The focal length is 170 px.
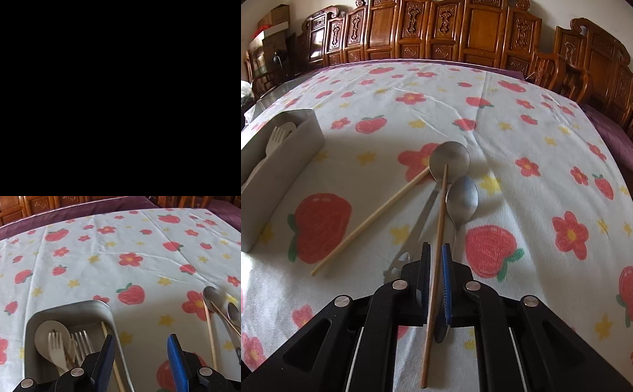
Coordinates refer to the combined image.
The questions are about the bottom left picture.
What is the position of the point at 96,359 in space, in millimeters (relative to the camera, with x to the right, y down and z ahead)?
(-15, 37, 95)

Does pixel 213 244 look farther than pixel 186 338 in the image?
Yes

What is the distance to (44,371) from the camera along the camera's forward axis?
213 millimetres

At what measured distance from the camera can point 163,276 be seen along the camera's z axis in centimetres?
33.9

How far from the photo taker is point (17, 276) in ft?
1.228

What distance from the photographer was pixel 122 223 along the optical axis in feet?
1.713

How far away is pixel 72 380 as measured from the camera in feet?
0.238

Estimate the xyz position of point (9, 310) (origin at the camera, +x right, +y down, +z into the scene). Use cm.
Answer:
(-22.7, 3.2, 29.9)

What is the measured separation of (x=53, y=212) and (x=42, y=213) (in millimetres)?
107

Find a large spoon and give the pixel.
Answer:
(212, 297)

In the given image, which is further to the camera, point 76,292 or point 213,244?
point 213,244

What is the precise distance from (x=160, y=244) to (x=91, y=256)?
0.179 m

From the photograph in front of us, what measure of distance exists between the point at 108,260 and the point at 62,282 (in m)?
0.113

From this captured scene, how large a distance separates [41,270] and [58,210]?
0.809 m

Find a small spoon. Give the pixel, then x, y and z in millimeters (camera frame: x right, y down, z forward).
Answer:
(234, 314), at (195, 36, 250)

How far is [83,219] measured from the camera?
56.6 cm

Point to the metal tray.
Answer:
(131, 381)

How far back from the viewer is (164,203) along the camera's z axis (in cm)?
89.2

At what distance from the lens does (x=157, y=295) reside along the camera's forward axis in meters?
0.306

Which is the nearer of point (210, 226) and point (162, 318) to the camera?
point (162, 318)
